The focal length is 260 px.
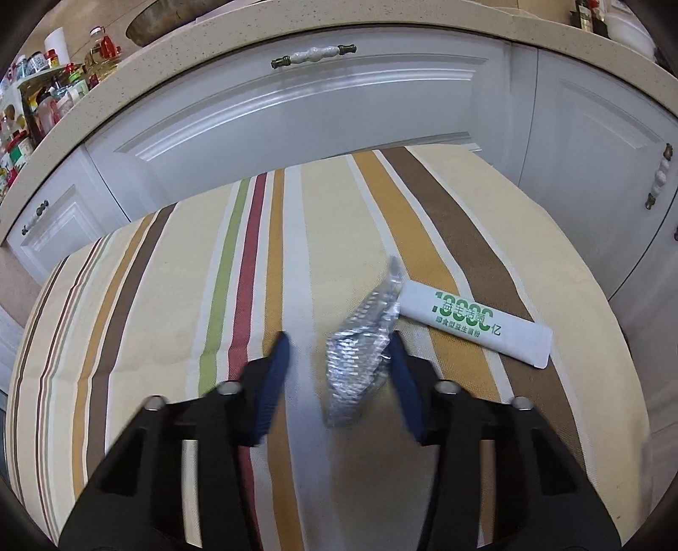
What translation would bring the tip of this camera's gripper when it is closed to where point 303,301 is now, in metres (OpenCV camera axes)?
(-0.021, -0.019, 0.020)

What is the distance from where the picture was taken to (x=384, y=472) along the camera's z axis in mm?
86

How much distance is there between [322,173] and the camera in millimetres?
247

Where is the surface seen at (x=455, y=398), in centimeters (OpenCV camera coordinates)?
(3.7, 3.9, 7.1)

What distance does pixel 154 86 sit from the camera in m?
0.22

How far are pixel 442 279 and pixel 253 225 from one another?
15.4 centimetres

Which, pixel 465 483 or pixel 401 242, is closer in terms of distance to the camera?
pixel 465 483

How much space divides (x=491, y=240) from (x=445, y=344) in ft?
0.28

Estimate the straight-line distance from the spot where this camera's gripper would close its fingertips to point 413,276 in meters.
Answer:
0.06

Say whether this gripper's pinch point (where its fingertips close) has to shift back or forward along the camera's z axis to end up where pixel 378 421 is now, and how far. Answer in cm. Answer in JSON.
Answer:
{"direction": "back", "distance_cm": 2.9}

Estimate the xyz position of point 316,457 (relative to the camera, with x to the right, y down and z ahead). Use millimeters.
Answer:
(-10, 80, 94)

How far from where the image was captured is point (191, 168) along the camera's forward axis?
340 millimetres

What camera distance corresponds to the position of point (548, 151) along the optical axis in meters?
0.36

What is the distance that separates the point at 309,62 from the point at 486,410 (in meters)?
0.41

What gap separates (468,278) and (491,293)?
0.02 meters

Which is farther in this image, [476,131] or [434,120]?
[476,131]

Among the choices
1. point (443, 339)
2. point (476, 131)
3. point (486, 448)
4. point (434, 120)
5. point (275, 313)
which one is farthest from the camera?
point (476, 131)

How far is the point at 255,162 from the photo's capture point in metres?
0.37

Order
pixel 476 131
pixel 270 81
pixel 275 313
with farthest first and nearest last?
pixel 476 131
pixel 270 81
pixel 275 313

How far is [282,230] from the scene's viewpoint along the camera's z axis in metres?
0.20

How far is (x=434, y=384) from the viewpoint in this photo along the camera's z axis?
0.262 ft

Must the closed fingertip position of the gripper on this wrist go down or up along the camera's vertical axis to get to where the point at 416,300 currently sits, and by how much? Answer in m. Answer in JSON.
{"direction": "up", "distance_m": 0.022}

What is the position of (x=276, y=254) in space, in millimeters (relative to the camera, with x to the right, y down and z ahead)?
(-44, -14, 180)

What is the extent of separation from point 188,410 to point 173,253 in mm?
187

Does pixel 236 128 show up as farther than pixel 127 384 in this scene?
Yes

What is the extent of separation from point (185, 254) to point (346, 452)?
0.20m

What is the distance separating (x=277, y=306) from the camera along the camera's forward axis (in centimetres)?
15.1
